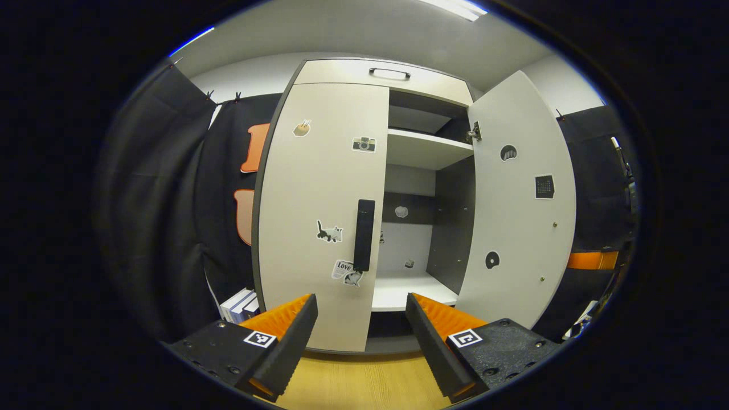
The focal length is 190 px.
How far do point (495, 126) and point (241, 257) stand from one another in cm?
119.2

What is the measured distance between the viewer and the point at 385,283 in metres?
0.553

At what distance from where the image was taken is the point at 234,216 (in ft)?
2.558

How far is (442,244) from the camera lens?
1.895 feet

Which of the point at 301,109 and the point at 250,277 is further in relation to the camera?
the point at 250,277

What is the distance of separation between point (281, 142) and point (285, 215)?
18.3cm

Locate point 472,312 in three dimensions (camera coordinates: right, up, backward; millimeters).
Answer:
(264, -285, -310)

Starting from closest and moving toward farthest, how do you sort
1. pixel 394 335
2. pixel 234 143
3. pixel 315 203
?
pixel 315 203, pixel 394 335, pixel 234 143

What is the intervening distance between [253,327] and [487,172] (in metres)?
0.482

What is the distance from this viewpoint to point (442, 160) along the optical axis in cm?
52.5

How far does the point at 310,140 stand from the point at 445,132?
471 mm

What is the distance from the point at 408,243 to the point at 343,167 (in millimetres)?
462

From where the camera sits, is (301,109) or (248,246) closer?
(301,109)

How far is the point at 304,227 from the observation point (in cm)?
35.1

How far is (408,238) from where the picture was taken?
0.679 meters

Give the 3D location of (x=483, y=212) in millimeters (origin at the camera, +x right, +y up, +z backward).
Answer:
(280, -11, -360)

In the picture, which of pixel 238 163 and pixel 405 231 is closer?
pixel 405 231

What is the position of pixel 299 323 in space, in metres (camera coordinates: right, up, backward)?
(-0.044, -0.090, -0.096)

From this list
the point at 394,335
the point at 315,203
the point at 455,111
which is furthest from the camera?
the point at 394,335

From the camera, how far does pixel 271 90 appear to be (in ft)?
2.687

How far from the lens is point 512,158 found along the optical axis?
0.258 m

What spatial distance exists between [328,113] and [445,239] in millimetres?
554

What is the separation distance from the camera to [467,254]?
42.2cm
